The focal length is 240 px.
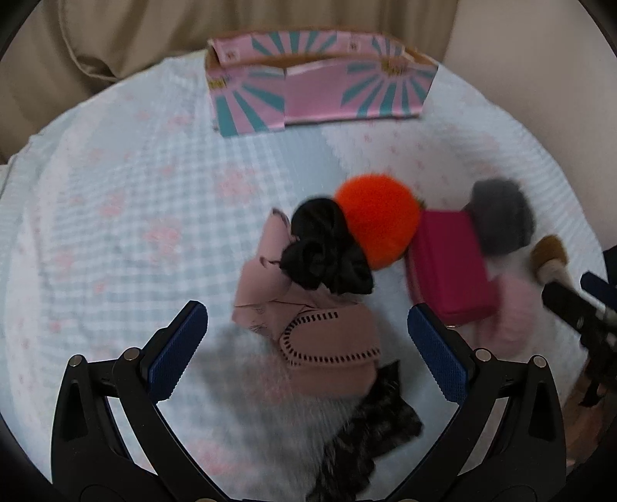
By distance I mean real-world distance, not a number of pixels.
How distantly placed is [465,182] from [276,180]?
24.5cm

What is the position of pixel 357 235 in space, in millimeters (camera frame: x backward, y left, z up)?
(-164, -34, 2)

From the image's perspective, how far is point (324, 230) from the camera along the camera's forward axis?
14.4 cm

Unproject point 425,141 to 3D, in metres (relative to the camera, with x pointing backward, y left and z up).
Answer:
(-0.297, -0.171, 0.140)

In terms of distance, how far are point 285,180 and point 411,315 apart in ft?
0.62

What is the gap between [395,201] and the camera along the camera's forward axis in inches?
6.66

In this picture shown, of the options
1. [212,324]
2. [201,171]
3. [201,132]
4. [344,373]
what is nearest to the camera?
[344,373]

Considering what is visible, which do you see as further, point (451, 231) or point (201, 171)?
point (201, 171)

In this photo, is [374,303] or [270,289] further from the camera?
[374,303]

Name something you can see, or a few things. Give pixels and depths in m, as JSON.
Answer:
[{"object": "pink box", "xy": [319, 93], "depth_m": 0.255}]

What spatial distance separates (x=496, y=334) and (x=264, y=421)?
0.648 feet

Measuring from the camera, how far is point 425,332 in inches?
3.52

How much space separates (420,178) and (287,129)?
0.18 meters

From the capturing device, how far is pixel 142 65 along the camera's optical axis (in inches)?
17.71

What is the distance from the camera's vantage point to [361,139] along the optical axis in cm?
28.8

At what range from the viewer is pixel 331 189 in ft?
0.80

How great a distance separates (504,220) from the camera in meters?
0.16

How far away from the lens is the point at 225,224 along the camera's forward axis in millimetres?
215
